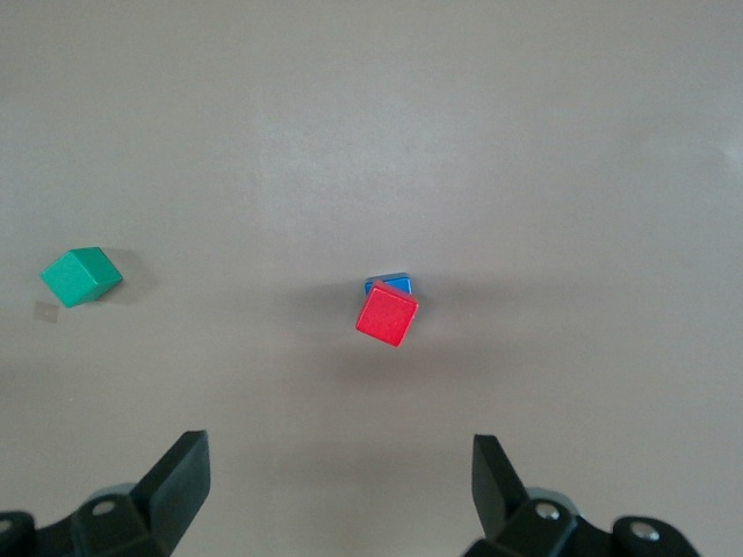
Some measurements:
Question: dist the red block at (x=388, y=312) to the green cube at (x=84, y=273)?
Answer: roughly 35 cm

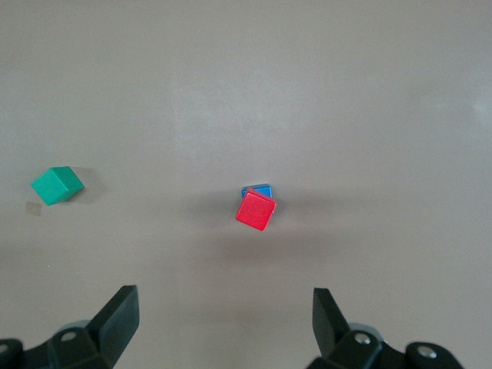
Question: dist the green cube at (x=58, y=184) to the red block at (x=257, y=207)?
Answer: roughly 35 cm

